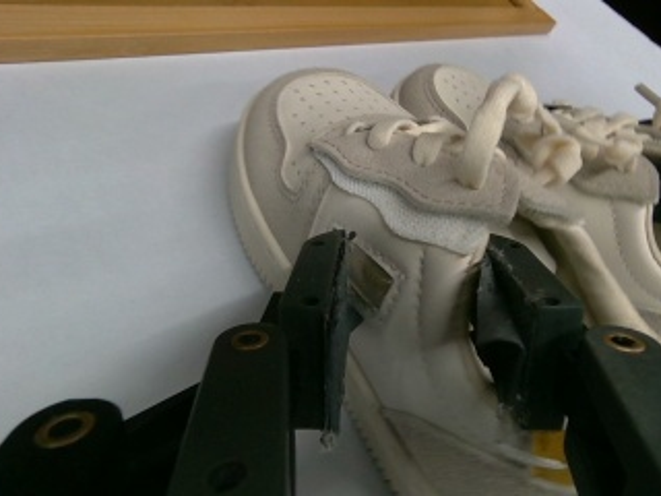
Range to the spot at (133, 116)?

17 centimetres.

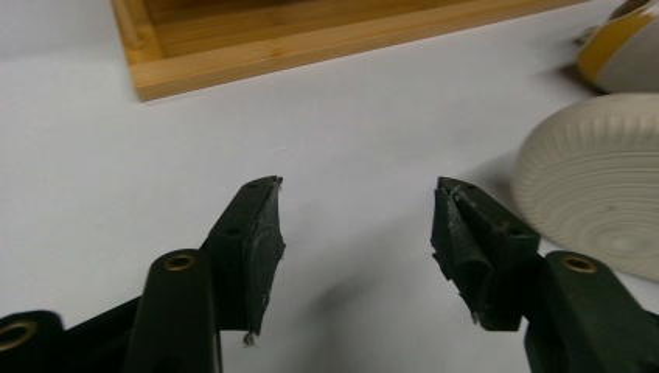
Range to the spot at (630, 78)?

20 centimetres.

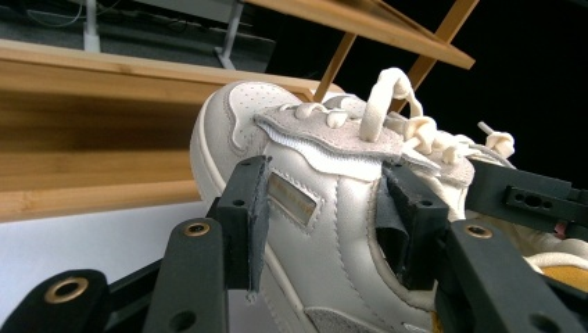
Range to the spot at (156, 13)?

199 centimetres.

